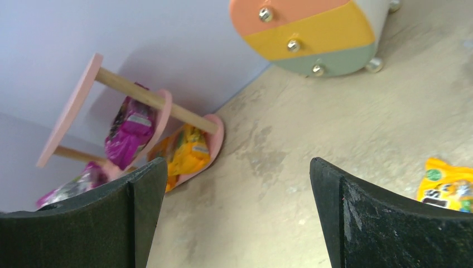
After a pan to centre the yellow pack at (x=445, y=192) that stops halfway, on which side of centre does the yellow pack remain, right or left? right
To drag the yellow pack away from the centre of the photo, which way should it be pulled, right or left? right
